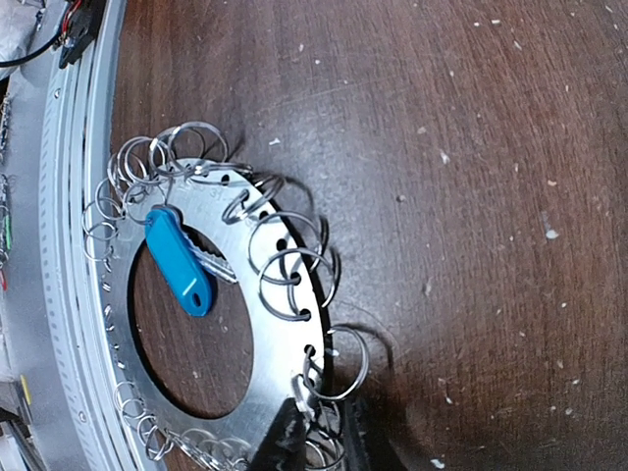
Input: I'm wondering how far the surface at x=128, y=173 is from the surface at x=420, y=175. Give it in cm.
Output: 14.2
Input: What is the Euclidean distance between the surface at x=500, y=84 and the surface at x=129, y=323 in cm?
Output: 18.6
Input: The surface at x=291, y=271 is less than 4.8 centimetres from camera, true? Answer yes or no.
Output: no
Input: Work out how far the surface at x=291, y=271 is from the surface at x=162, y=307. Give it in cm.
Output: 7.7
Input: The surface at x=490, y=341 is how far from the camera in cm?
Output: 7.6
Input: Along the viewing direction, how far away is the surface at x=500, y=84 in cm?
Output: 7.4
